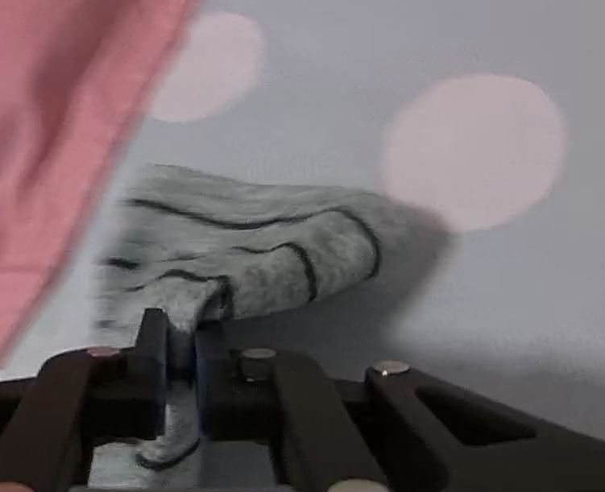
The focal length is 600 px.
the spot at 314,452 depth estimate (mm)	70
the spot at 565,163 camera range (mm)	223
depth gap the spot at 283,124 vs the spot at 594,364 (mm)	89
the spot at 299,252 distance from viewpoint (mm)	169
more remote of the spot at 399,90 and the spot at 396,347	spot at 399,90
